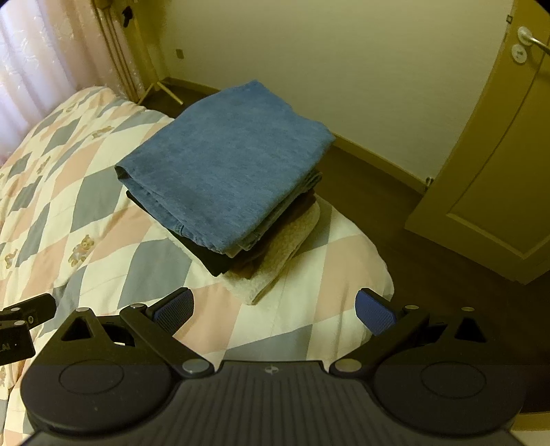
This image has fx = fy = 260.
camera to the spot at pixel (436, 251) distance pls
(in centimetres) Somewhere near 106 cm.
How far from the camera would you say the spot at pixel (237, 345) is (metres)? Depth: 0.35 m.
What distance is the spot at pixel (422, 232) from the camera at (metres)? Roughly 1.08 m from the viewpoint.
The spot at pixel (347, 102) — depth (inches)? 45 in or so.
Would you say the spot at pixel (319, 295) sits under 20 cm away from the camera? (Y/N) N.
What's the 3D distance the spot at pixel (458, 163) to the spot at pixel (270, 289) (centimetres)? Roughly 80 cm.
